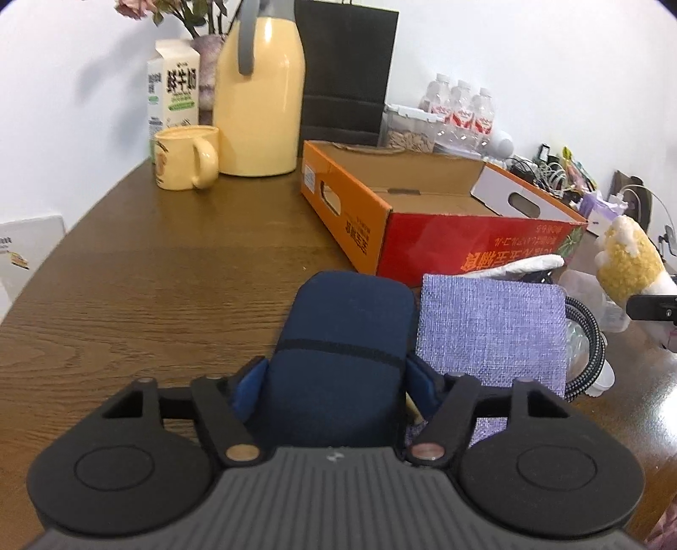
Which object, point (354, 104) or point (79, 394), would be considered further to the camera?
point (354, 104)

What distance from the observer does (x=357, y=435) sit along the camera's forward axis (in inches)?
4.57

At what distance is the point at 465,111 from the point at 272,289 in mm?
679

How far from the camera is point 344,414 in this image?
0.120 meters

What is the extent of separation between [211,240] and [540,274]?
0.289m

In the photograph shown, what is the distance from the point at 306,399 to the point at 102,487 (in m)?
0.093

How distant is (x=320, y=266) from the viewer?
0.275 m

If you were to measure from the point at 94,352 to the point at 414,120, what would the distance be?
0.620 meters

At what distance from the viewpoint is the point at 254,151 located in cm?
42.6

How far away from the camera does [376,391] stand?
0.127 m

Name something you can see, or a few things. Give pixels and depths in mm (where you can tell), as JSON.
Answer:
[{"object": "lilac cloth bag", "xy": [493, 326], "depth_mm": 172}, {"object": "white cap", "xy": [603, 379]}, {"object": "box", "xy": [423, 250], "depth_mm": 227}, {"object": "plush", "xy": [631, 258]}, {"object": "dark navy pouch", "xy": [343, 339], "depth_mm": 146}]

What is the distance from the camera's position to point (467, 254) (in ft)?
0.801

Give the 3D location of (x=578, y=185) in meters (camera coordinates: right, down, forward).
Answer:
(0.743, -0.297, 0.727)

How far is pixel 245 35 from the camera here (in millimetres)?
295

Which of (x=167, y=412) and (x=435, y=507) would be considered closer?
(x=435, y=507)

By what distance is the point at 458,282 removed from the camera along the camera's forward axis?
190 millimetres

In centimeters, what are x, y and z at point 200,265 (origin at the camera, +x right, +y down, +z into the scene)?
(-11.7, -1.5, 25.5)

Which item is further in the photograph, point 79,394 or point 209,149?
point 209,149
